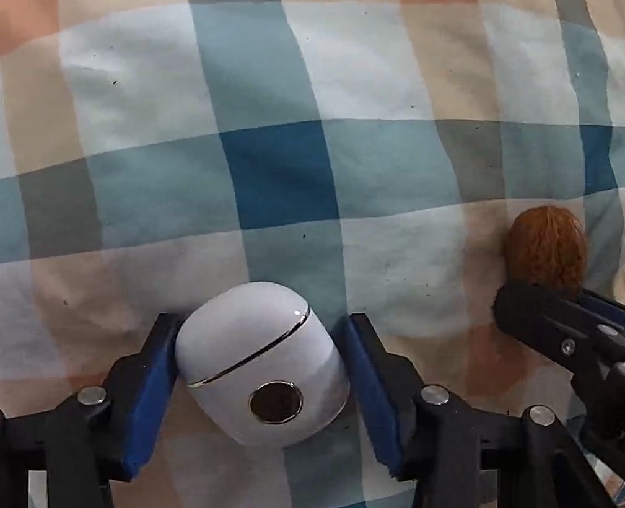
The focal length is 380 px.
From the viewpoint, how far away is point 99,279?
0.345 ft

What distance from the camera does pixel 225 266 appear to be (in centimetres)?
11.2

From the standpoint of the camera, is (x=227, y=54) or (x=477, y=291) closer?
(x=227, y=54)

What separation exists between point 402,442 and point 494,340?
0.271ft

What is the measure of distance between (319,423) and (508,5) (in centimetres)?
16.9

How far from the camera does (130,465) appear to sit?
0.061 metres

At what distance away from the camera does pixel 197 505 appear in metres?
0.122

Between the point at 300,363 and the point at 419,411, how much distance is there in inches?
1.54

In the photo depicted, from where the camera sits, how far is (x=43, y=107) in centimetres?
9.3

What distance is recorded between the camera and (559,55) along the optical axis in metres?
0.119

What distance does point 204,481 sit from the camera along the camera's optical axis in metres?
0.121

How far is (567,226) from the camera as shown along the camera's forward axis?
4.60 inches

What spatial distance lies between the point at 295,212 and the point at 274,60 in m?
0.048

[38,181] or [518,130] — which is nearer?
[38,181]

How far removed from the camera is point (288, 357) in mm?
105

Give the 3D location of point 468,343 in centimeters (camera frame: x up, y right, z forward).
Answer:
(-3.4, 6.0, 13.3)

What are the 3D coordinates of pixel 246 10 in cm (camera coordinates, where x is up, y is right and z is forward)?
(7.6, -1.9, 10.0)

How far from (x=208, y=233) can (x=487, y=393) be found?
0.417 ft

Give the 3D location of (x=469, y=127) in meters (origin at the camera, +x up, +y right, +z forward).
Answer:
(0.042, 0.056, 0.119)

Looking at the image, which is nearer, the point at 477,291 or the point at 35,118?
the point at 35,118

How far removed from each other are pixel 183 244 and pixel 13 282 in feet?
0.211
